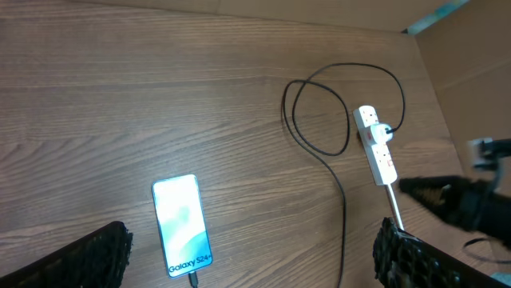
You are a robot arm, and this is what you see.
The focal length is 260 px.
How far off is the phone seen at [181, 225] from whoever took this picture? Tell me briefly. Looks like 44.0 centimetres.
Which side of the fingers is the phone seen at [181, 225] on, and how far over? Answer in a sentence. It's 12.7 centimetres to the left.
